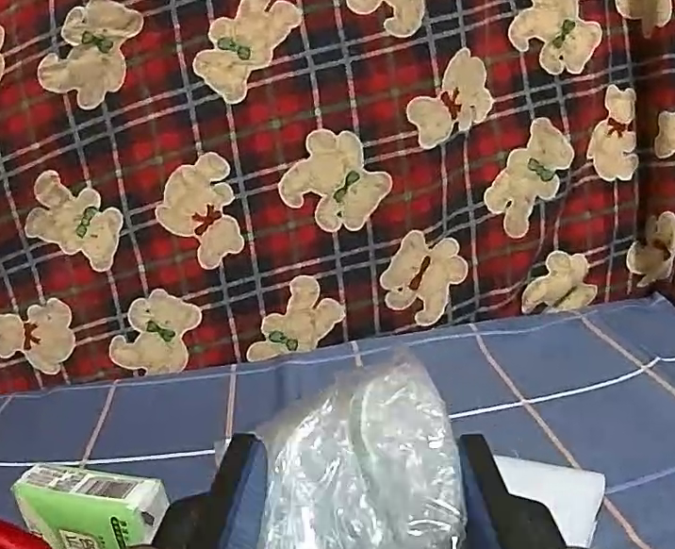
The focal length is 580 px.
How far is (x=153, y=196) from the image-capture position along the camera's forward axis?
1.257ft

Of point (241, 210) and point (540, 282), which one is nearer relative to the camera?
point (241, 210)

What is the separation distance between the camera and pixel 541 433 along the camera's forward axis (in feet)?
0.98

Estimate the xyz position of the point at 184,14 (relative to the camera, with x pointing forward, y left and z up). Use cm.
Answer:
(34.7, 10.1, 17.2)

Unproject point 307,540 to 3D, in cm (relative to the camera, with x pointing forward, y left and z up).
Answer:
(10.8, 0.6, -5.3)

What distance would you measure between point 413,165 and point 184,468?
247mm

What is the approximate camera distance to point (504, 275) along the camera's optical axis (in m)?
0.43

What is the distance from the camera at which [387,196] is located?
0.40 metres

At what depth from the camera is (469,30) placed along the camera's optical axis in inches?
14.51

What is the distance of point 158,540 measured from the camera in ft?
0.27

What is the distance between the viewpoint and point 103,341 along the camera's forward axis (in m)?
0.41

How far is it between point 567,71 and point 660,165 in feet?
0.35

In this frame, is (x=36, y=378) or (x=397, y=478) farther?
(x=36, y=378)

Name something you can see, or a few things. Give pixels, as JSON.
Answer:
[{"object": "crumpled clear plastic bag", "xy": [357, 520]}]

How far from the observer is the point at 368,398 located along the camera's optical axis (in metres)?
0.12

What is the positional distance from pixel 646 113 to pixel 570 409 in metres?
0.25

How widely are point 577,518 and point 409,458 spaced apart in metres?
0.13

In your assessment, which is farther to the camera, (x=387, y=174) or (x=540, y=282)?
(x=540, y=282)
